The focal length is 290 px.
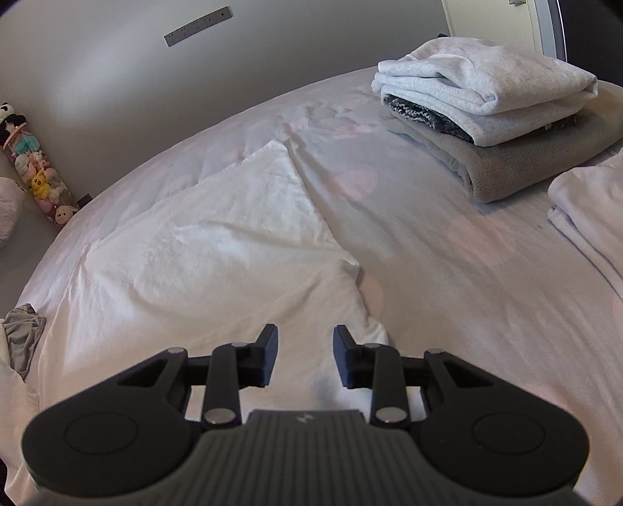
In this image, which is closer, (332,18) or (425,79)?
(425,79)

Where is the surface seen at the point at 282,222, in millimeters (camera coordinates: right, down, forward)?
(-28, -48, 346)

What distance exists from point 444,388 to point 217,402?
56 mm

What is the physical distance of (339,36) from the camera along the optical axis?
1.392 m

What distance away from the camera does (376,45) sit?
1454mm

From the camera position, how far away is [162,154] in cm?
95.9

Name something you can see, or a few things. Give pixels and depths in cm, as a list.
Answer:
- white garment (217, 249): 35.4 cm

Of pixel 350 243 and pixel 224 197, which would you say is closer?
pixel 350 243

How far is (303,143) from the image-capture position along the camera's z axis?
496 mm

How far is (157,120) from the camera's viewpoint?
150.1 cm

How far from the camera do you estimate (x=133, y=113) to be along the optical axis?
142.7cm

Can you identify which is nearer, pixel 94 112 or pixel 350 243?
pixel 350 243

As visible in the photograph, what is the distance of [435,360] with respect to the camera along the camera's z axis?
0.081 meters

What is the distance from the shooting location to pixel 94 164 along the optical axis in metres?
1.539

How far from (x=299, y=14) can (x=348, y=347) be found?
1.903 m

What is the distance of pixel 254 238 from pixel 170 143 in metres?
1.670

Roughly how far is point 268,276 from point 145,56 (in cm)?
182.0

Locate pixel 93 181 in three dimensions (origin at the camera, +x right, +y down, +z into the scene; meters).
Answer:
(-1.495, -0.571, 1.608)
